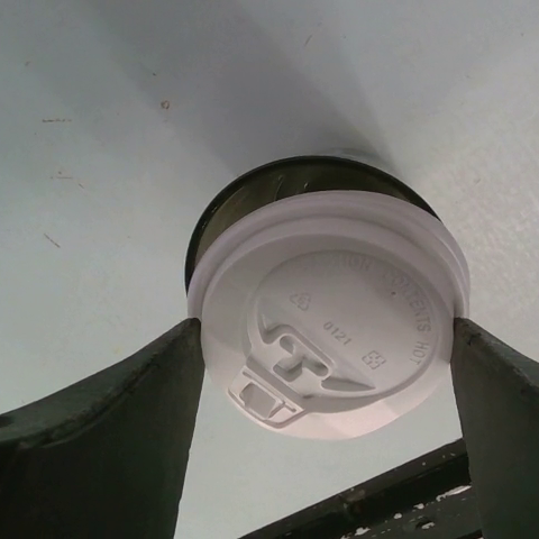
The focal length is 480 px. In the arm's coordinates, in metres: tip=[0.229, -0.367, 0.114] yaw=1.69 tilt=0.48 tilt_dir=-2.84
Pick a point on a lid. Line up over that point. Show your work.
Lid: pixel (329, 286)
Where the gripper would land: (328, 328)
Gap right in the image ≈ 0.001 m
Gap up in the image ≈ 0.015 m
Image right, in the arm's axes = (cos(yaw), sin(yaw)) = (cos(1.69), sin(1.69)) = (-0.119, 0.993)
Image up, in the arm's axes = (-sin(yaw), cos(yaw)) = (-0.993, -0.119)
Move = gap right · image right + gap up · image up = 0.001 · (-0.119, 0.993) + 0.015 · (-0.993, -0.119) = (-0.015, -0.001) m
Target = tip + move = (0.229, -0.367) + (-0.015, -0.001) = (0.214, -0.368) m
Distance to move = √((-0.015)² + (-0.001)²) = 0.015 m
Lined up to begin with (within 0.02 m)? 0.015 < 0.02, so yes
